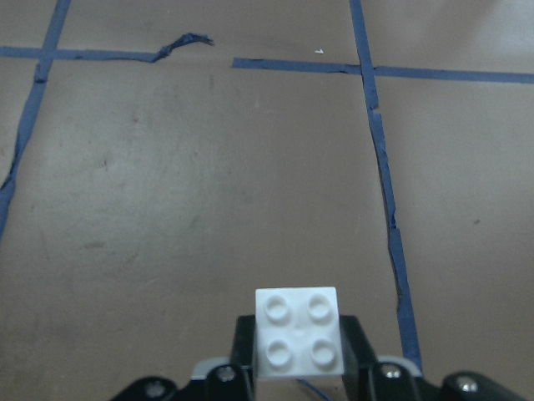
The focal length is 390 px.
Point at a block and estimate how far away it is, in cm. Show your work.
Pixel: (297, 319)
Edges: (296, 288), (300, 376)
Apparent size = √((300 - 296)² + (376 - 288)²) = 88 px
Real size ≈ 3.1 cm
Depth = focal length · real size / apparent size = 390 · 3.1 / 88 = 13.7 cm
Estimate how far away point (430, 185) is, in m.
0.26
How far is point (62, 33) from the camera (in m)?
0.29
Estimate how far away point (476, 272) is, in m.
0.24
